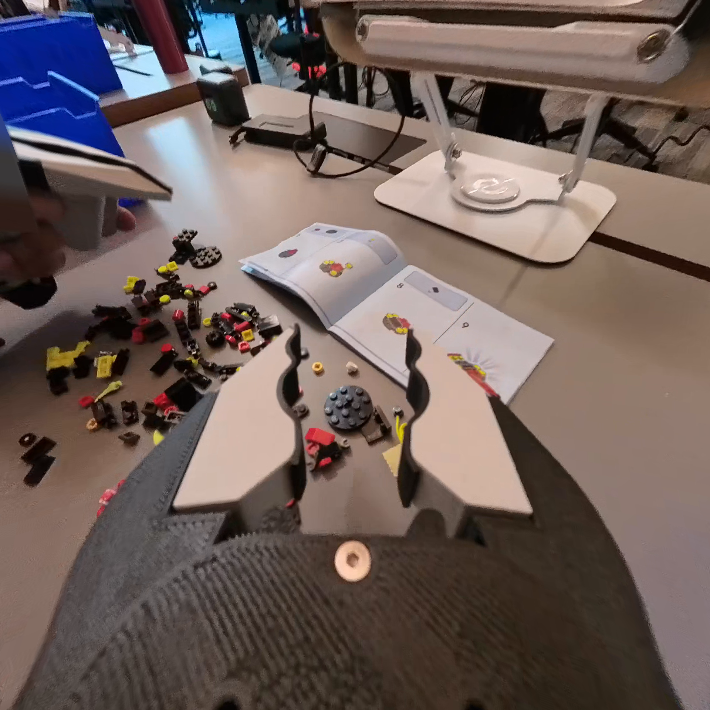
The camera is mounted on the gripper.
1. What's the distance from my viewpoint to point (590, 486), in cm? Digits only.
16.2
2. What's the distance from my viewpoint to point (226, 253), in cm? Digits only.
31.0
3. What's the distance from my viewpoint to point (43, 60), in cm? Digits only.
54.1
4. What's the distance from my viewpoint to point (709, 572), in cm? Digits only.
13.7
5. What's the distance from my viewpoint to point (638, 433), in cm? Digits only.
17.6
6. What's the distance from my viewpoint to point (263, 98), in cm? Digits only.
62.7
